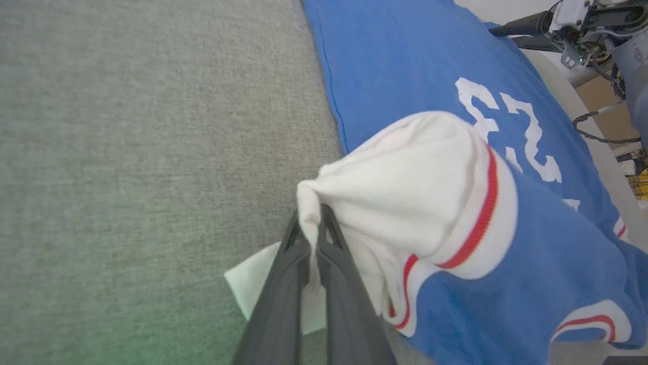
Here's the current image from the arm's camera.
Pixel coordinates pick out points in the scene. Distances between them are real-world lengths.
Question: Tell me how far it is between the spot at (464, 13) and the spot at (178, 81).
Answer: 31.8 cm

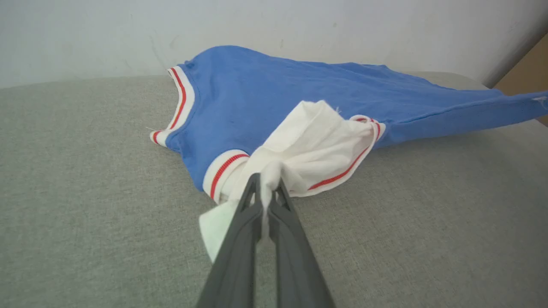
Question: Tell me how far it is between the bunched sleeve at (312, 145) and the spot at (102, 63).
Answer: 47.1 cm

